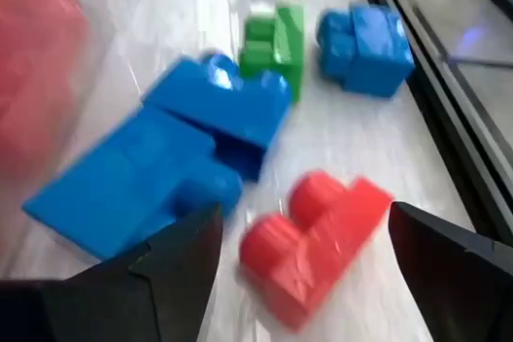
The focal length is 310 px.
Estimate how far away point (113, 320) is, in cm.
4.7
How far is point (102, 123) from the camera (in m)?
0.177
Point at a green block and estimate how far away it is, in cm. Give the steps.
Location: (273, 50)
Edges: (242, 48), (303, 54)
Span in the image = sqrt((303 - 242)**2 + (54 - 48)**2) = 61 px
Physical span ~ 3.8 cm
Depth = focal length * physical span / span in the image = 310 * 3.8 / 61 = 19.3 cm
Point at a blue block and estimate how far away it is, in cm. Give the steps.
Location: (151, 175)
Edges: (80, 246), (212, 138)
Span in the image = sqrt((212 - 80)**2 + (246 - 138)**2) = 171 px
Physical span ~ 6.7 cm
Depth = focal length * physical span / span in the image = 310 * 6.7 / 171 = 12.1 cm
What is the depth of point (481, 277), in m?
0.065
